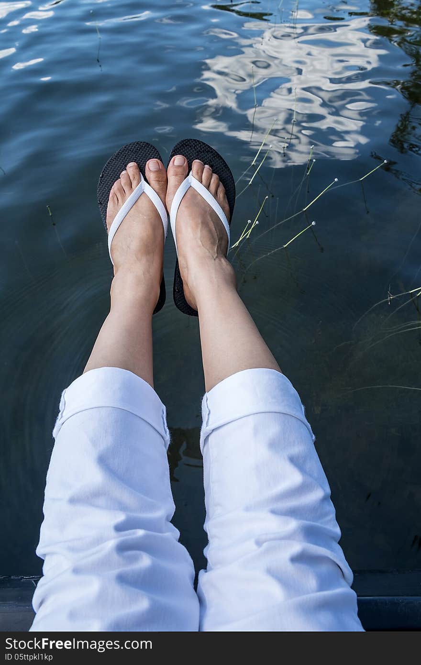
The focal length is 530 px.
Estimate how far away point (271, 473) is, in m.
0.625
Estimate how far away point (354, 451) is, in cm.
97.3
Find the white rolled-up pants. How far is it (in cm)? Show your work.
Pixel: (137, 513)
Opposite edges: (47, 492), (339, 537)
Size in pixels = √((339 - 47)² + (537 - 492)²) = 295 px
True size ≈ 34.4 cm
Distance from the camera = focal length × true size / size in pixels = 530 × 34.4 / 295 = 61.8 cm
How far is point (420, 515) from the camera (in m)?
0.895
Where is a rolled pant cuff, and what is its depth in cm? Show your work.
Pixel: (114, 396)
Opposite edges: (63, 391), (163, 404)
Size in pixels = √((163 - 63)² + (404 - 391)²) = 101 px
True size ≈ 13.3 cm
Distance from the camera = focal length × true size / size in pixels = 530 × 13.3 / 101 = 69.8 cm
